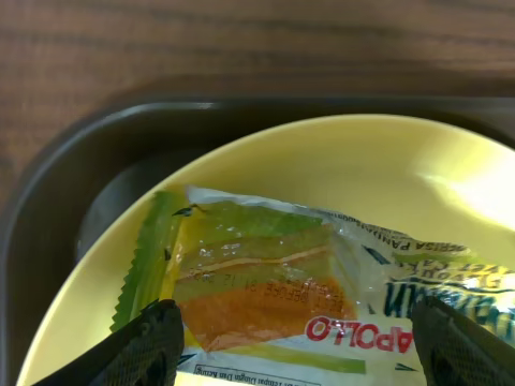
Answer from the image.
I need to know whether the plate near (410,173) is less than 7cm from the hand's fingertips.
Yep

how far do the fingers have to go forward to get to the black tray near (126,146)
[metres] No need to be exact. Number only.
0.03

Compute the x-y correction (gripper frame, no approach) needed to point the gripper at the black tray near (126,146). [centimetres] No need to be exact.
left: 5 / up: 4

